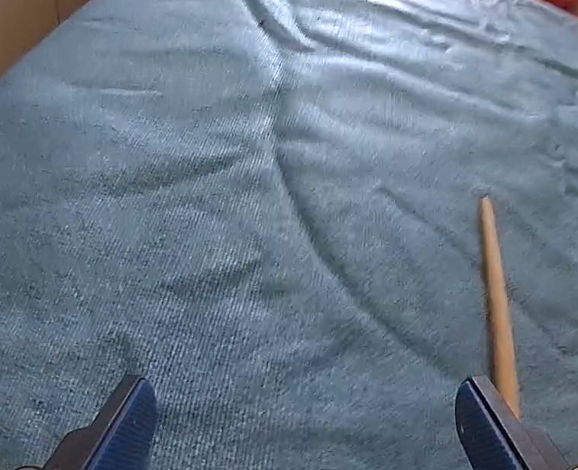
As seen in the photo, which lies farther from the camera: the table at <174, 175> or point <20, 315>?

the table at <174, 175>

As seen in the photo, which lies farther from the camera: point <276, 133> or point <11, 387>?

point <276, 133>

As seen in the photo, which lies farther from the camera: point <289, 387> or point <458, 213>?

point <458, 213>

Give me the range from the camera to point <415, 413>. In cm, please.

13.0 centimeters

